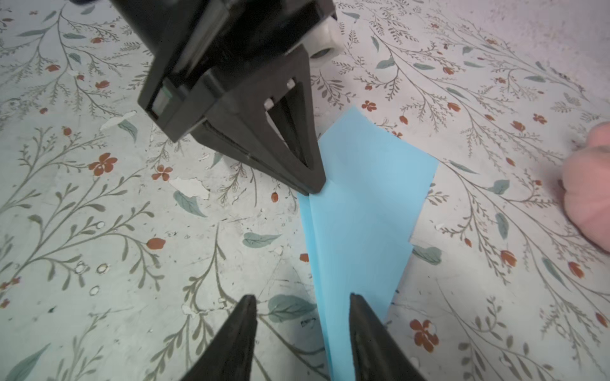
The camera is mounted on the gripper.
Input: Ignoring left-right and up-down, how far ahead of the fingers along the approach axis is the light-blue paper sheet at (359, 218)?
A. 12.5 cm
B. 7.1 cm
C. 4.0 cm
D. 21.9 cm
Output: B
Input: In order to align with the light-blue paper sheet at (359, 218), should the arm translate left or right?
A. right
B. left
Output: A
